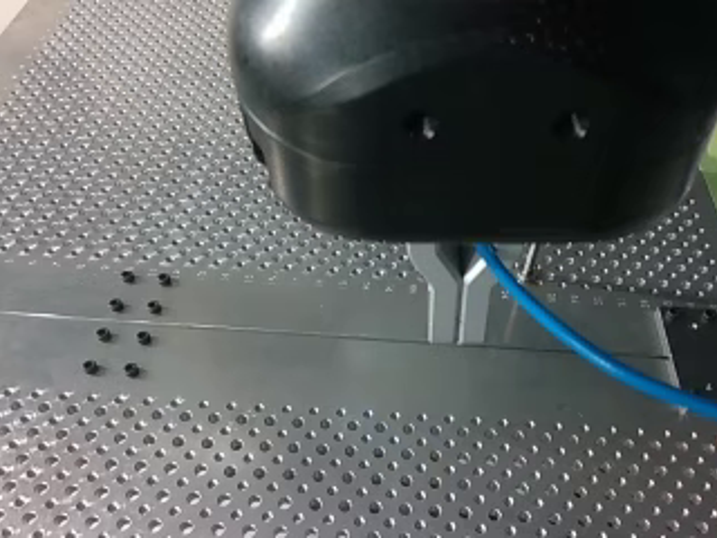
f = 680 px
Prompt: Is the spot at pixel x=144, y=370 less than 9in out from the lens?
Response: no

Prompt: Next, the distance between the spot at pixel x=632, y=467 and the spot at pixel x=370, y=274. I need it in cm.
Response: 25.9cm

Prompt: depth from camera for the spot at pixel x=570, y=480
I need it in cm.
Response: 46.2cm

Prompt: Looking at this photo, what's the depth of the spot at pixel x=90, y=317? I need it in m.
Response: 0.558m

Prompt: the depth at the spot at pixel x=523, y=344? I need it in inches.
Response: 21.3in

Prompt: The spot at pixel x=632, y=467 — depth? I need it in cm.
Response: 47.1cm

